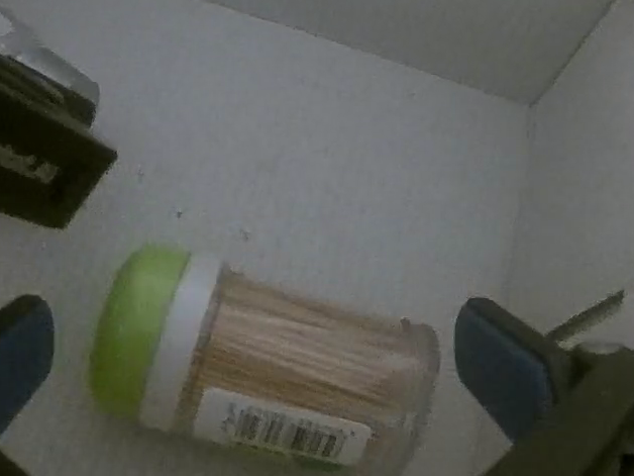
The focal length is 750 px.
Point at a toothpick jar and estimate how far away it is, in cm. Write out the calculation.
Pixel: (262, 372)
Edges: (240, 450), (284, 292)
Size in the image = √((284 − 240)² + (450 − 292)²) = 164 px
Physical size ≈ 4.0 cm
Depth = focal length × physical size / size in the image = 750 × 4.0 / 164 = 18.3 cm
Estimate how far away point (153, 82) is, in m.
0.25
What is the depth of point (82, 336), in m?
0.21
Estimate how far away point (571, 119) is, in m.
0.21
